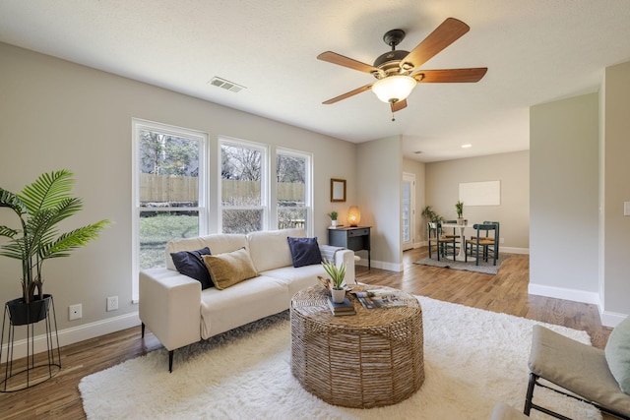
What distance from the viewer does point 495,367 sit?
2.00 metres

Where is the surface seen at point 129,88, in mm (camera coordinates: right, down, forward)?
(-1938, -1275, 2809)

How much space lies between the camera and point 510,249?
22.3 ft

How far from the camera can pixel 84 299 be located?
2.52m

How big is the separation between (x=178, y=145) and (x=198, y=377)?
2.52 m

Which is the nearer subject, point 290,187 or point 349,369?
point 349,369

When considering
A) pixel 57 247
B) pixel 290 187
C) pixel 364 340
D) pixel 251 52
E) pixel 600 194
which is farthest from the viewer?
pixel 290 187

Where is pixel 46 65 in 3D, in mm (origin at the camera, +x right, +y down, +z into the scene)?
(-2367, -1277, 2373)

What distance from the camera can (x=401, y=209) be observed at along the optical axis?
16.6ft

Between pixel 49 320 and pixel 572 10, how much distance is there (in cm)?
473

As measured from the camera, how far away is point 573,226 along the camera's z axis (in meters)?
3.40

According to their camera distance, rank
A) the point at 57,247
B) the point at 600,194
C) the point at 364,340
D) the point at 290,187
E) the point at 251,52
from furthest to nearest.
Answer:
the point at 290,187, the point at 600,194, the point at 251,52, the point at 57,247, the point at 364,340

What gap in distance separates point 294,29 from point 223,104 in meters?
1.82

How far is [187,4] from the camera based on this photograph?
180 centimetres

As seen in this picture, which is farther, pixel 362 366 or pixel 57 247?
pixel 57 247

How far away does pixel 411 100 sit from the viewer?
3457 mm

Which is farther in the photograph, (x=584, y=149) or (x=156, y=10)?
(x=584, y=149)

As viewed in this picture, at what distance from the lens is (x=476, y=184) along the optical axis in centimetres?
725

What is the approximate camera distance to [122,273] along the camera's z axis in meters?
2.75

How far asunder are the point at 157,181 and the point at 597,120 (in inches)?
206

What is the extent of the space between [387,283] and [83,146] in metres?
4.14

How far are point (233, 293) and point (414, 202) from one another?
6512mm

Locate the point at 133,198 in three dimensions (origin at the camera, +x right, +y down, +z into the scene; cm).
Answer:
(-192, -13, 285)
